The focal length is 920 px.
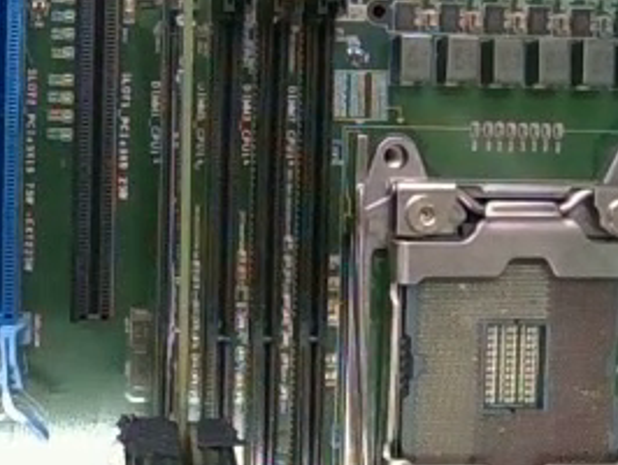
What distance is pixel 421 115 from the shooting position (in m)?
0.215

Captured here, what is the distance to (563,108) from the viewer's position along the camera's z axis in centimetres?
22.2

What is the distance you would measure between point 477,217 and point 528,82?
0.032 metres

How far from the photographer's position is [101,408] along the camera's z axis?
0.672 feet

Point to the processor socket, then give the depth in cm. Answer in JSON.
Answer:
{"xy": [514, 335], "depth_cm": 22.2}

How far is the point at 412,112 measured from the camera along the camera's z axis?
0.703 feet

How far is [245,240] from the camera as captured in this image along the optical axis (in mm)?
207

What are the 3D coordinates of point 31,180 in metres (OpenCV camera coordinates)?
(-0.061, -0.011, 0.196)

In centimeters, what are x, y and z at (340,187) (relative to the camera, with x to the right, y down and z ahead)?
(0.6, -1.0, 21.1)

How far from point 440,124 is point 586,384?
0.069 metres

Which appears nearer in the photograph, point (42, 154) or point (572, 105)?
point (42, 154)

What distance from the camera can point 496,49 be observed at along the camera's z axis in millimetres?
213

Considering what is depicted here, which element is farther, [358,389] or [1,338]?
[358,389]

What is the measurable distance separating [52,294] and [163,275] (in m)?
0.025

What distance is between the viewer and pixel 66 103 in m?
0.197

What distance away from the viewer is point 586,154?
0.225 metres

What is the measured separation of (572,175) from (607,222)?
0.042 ft
